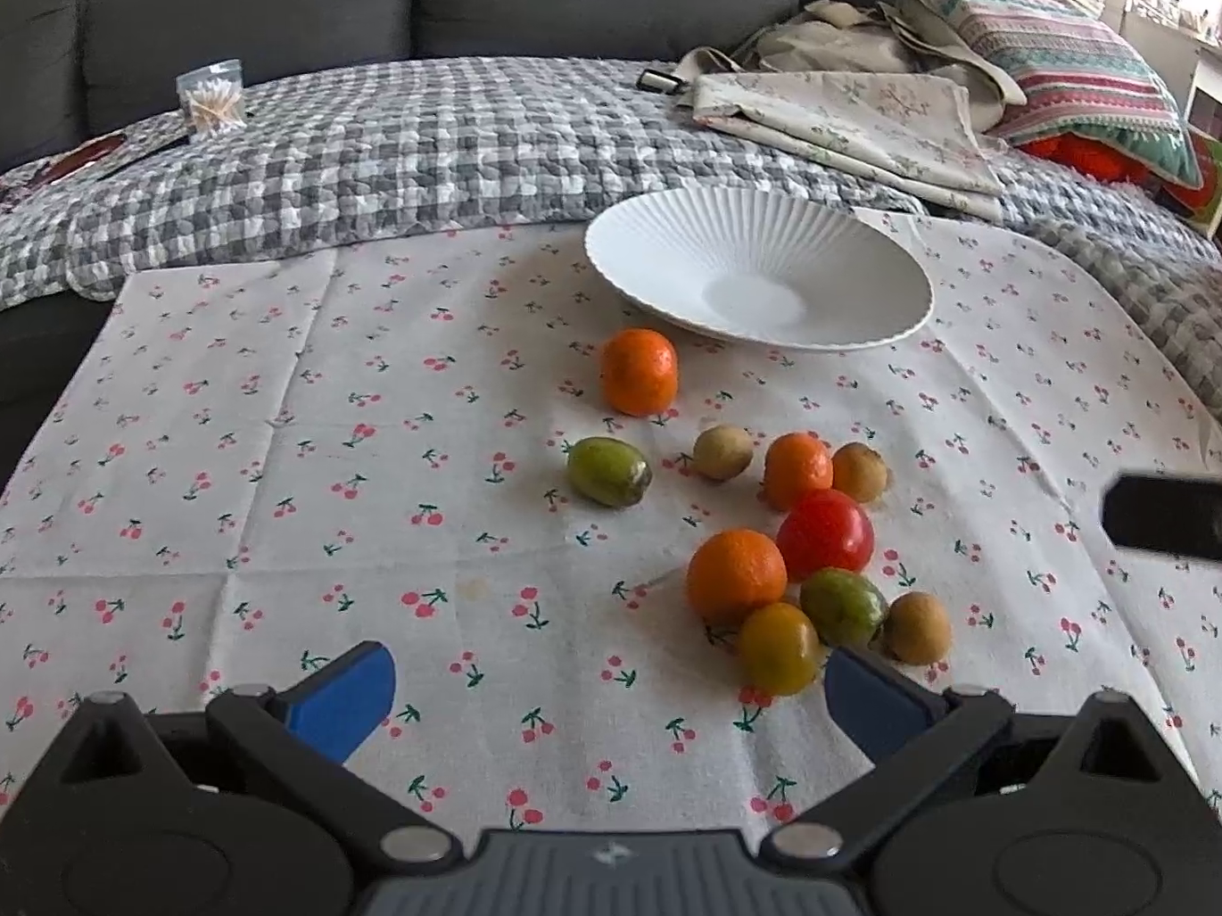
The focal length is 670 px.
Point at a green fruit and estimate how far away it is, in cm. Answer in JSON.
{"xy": [608, 471], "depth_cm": 27.3}
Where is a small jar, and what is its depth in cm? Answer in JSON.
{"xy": [211, 96], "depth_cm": 49.5}
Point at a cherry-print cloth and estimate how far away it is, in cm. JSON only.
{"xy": [263, 447], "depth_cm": 30.5}
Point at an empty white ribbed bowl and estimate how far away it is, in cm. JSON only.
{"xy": [758, 268], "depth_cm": 42.9}
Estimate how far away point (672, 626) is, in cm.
24.3
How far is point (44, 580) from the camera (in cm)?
23.7
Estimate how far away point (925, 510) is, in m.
0.29
